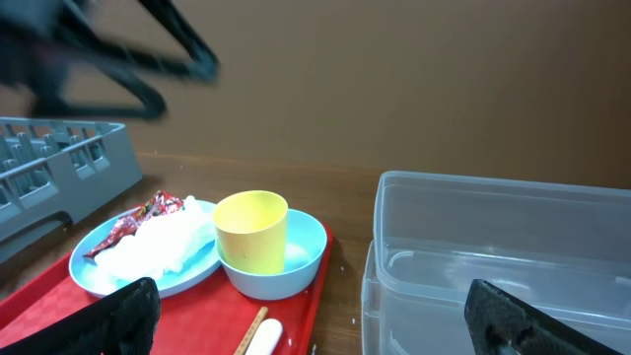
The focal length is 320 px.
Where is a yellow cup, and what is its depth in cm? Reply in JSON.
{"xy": [250, 212], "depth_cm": 35.2}
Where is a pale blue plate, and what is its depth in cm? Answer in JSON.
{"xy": [91, 277], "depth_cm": 34.5}
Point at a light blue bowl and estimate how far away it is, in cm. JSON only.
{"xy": [268, 287], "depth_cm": 31.0}
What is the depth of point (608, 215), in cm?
33.3
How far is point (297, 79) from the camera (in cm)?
58.4
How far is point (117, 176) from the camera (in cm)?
53.2
